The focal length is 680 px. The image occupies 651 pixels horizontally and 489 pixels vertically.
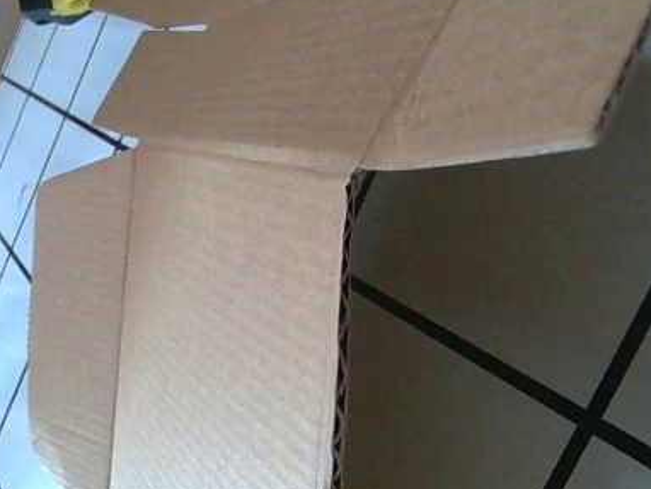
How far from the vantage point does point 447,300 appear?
0.18m

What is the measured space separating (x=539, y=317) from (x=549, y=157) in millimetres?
42

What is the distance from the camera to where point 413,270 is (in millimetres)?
197

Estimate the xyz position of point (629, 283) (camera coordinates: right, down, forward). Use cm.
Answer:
(6.8, 0.9, 15.1)

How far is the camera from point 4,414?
1.257 ft

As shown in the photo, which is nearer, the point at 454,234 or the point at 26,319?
the point at 454,234

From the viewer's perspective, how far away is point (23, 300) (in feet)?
1.35

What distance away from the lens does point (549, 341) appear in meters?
0.16

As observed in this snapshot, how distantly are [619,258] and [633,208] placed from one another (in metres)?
0.01

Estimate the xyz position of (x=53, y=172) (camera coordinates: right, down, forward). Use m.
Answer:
(-0.176, -0.046, 0.436)

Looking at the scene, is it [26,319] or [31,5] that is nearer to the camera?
[31,5]

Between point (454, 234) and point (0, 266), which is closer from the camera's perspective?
point (454, 234)

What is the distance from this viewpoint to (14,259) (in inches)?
17.46

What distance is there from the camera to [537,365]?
6.29 inches

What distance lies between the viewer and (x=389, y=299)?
0.656 ft

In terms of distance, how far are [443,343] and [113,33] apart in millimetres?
339

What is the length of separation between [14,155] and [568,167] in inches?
17.78

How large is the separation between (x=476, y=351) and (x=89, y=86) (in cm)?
34.8

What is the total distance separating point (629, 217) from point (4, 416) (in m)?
0.36

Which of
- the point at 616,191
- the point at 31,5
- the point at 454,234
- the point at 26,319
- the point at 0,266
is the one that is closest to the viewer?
the point at 616,191

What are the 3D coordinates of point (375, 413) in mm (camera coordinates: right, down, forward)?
(14, 48, 190)

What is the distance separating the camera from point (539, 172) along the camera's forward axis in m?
0.18

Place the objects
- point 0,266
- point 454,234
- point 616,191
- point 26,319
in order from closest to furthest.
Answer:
point 616,191
point 454,234
point 26,319
point 0,266
